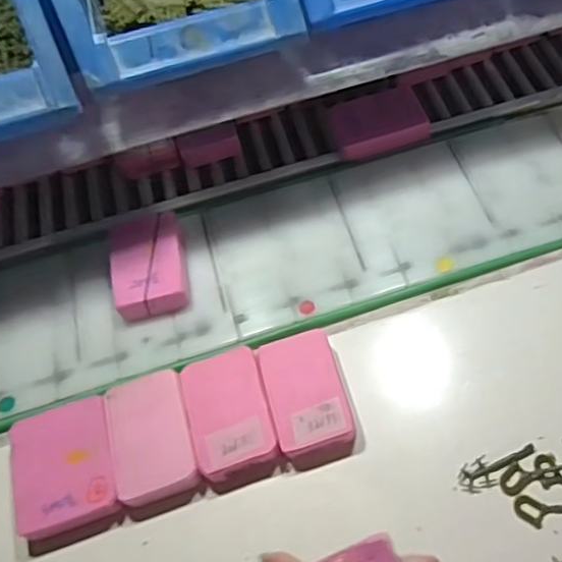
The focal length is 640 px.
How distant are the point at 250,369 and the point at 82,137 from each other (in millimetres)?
167

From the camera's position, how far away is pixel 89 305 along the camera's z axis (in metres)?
0.45

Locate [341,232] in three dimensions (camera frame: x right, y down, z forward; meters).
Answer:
(0.044, -0.034, 0.447)

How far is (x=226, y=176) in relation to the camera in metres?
0.51

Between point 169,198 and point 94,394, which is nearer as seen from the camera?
point 94,394

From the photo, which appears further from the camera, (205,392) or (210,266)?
(210,266)

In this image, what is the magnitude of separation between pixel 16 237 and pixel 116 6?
0.679 feet

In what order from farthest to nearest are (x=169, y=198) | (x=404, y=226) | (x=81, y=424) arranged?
1. (x=169, y=198)
2. (x=404, y=226)
3. (x=81, y=424)

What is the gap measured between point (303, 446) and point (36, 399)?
172 mm

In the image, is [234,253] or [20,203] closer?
[234,253]

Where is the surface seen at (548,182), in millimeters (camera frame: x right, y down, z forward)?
(193, -71, 437)

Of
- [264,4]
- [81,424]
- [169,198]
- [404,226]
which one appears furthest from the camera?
[169,198]

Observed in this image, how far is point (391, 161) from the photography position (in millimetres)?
475

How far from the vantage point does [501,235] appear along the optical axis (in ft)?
1.37

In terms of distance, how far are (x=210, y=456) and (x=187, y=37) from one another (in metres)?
0.23

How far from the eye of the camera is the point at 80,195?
519mm

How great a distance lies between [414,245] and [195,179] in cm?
18.1

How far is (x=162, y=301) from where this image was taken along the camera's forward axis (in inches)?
16.90

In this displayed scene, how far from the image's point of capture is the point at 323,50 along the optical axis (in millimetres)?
406

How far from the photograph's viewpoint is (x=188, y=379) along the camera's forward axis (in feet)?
1.32

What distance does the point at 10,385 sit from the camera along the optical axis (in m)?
0.43

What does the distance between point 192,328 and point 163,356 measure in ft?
0.08

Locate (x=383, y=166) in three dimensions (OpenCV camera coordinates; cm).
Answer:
(7.8, -8.6, 47.3)
